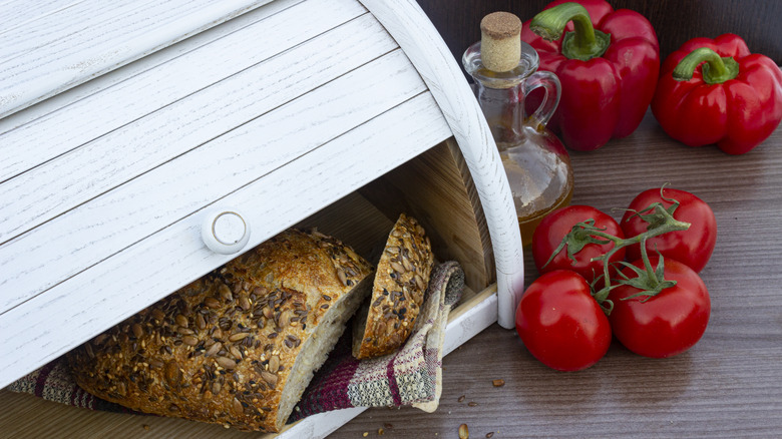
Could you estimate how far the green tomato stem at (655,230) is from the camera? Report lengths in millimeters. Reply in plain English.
The range from the camera to the green tomato stem at (655,230) is 657 millimeters.
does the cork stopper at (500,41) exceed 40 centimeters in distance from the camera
yes
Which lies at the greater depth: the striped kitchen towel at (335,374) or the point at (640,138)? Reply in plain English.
Comparing how far the striped kitchen towel at (335,374) and the point at (640,138) are from the camera, the farther is the point at (640,138).
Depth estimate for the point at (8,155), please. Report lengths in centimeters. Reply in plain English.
From the lens, the point at (8,155) is about 54.1 centimeters away.
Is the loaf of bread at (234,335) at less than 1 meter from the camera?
yes
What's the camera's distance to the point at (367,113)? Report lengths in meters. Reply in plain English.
Relative to the camera, the point at (367,113) sits at a depth of 0.596 meters.
